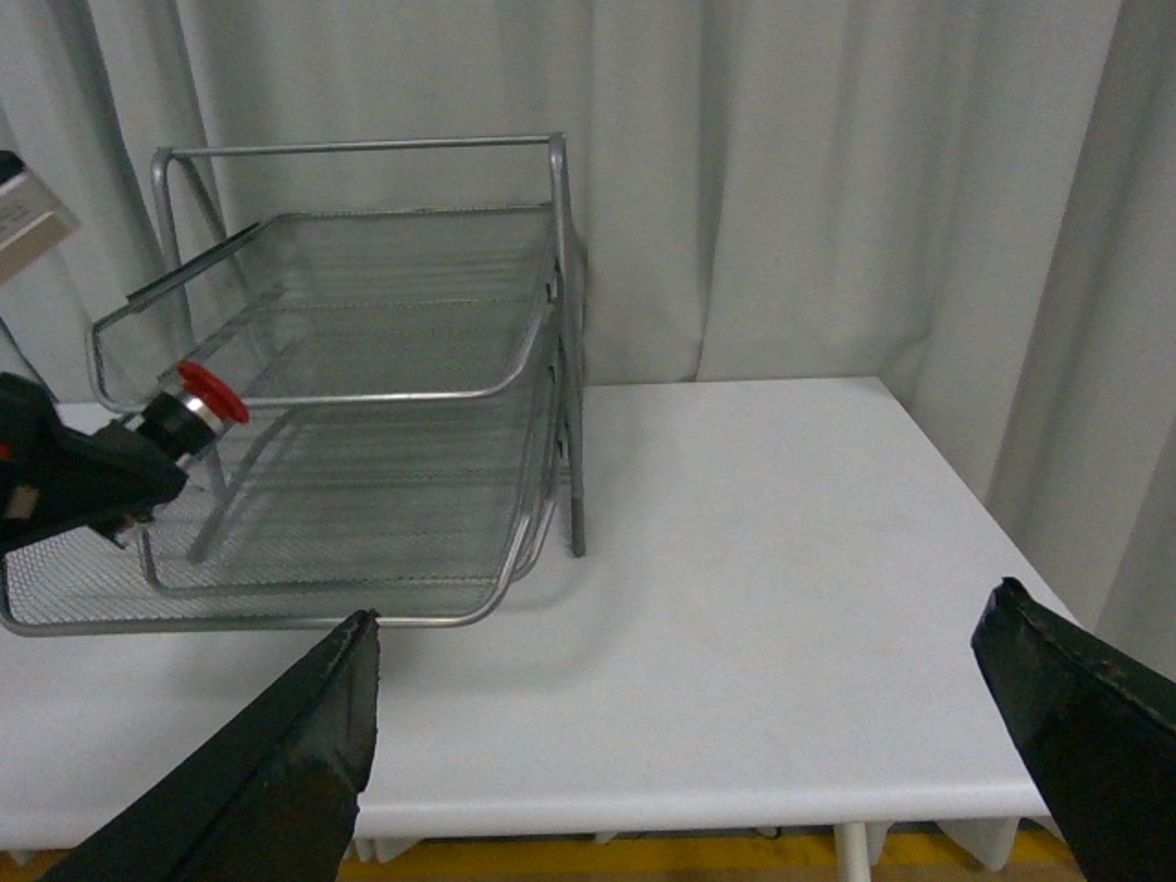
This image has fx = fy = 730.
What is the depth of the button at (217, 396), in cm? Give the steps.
True size: about 3.7 cm
Opposite edges: (179, 363), (247, 422)
Apparent size = sqrt((247 - 179)^2 + (422 - 363)^2) = 90 px
Distance = focal length * true size / apparent size = 730 * 3.7 / 90 = 30.0 cm
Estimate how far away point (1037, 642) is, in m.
0.085
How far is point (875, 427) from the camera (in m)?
0.688
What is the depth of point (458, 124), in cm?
61.8
